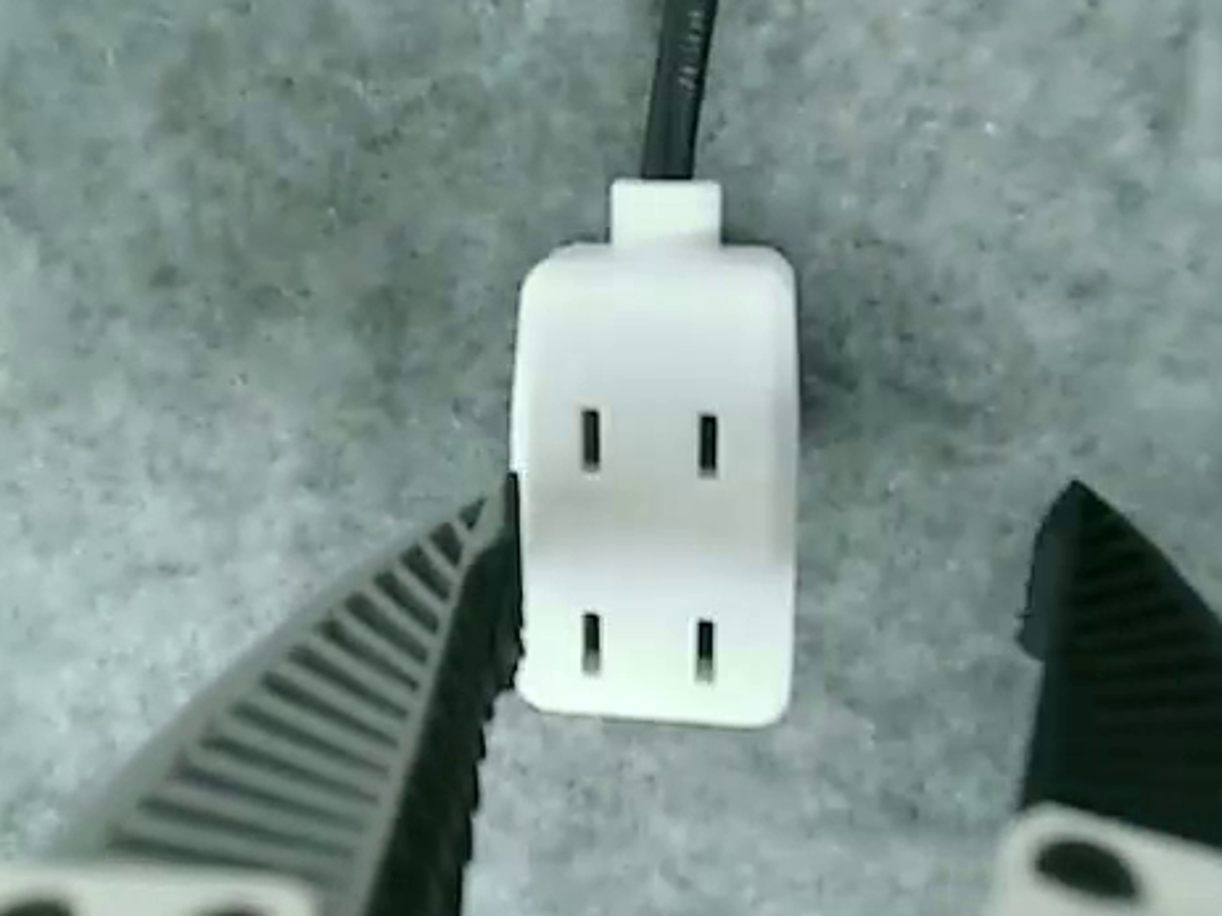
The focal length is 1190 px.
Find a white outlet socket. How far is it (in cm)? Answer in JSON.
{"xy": [655, 484], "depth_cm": 12.4}
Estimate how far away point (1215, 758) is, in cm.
8.3
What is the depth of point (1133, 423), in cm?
13.6
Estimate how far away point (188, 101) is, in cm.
14.0
